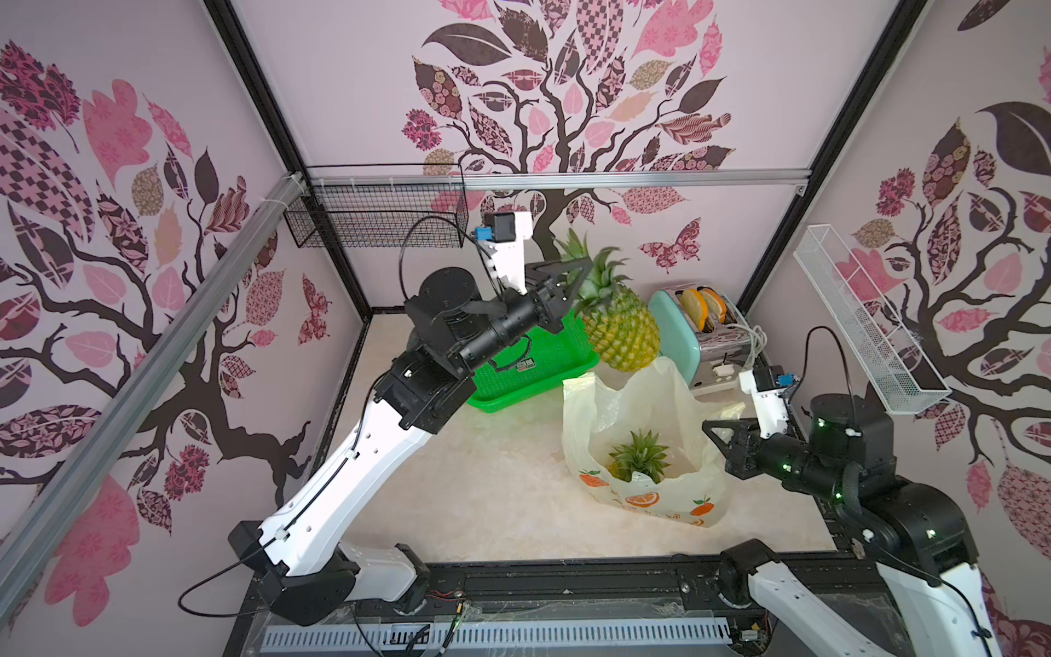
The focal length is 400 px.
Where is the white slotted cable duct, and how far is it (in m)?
(430, 636), 0.711 m
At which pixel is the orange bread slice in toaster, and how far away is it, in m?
(717, 304), 0.966 m
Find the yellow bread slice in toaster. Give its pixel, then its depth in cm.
(694, 303), 96.5 cm
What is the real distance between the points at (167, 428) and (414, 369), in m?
0.481
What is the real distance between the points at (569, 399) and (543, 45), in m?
0.668
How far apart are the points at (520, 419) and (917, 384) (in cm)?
76.4
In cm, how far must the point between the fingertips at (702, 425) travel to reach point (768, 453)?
11.7
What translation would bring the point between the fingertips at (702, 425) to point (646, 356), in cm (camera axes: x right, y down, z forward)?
-10.0, -10.9, -5.0
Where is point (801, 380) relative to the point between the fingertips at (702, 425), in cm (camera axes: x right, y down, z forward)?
7.5, -8.0, -11.7
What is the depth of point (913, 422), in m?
0.719
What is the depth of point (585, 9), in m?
0.714
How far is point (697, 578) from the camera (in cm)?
76.3
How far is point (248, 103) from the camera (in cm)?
78.4
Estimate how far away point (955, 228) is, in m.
0.641
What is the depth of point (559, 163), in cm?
93.6
